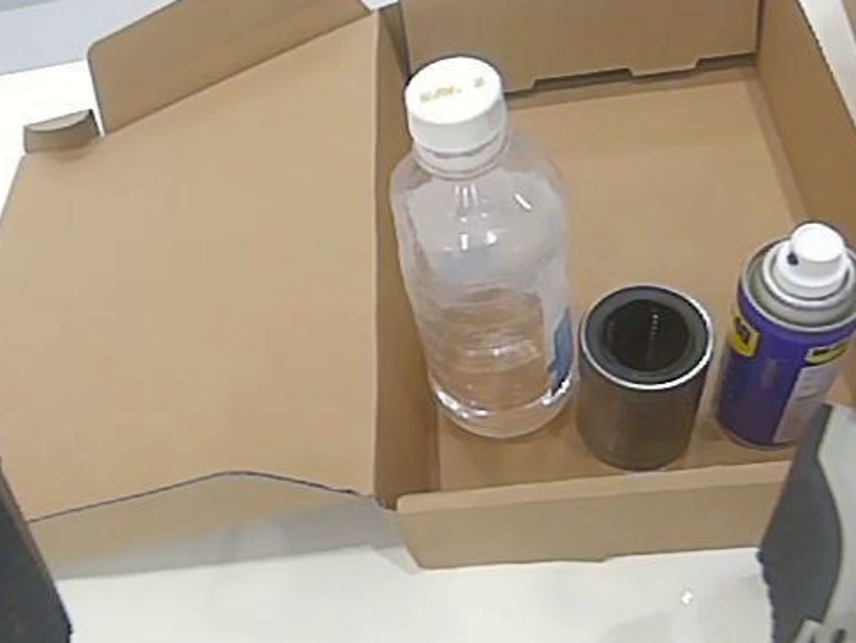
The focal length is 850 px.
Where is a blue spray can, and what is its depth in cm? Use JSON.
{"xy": [795, 339], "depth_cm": 29.5}
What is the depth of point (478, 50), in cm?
49.5
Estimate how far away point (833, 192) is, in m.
0.390
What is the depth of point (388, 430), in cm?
34.3
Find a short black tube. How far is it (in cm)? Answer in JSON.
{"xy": [645, 374], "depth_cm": 31.6}
